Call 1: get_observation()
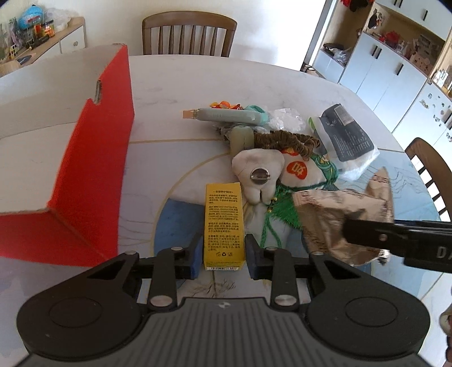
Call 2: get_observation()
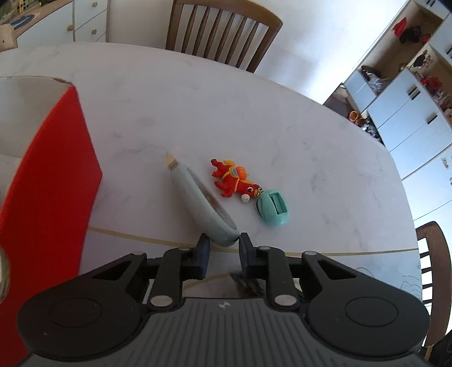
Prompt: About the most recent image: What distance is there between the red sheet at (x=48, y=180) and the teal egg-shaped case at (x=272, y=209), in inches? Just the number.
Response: 7.3

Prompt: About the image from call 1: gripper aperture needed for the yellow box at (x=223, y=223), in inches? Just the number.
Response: 1.2

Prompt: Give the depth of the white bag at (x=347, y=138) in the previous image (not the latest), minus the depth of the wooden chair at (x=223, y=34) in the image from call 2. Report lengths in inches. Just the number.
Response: -19.4

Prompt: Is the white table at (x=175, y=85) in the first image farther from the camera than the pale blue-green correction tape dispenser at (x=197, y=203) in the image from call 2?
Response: Yes

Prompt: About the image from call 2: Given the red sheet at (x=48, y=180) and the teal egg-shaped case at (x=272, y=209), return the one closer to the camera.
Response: red sheet

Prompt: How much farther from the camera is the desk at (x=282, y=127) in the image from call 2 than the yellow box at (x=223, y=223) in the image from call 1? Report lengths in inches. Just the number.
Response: 5.4

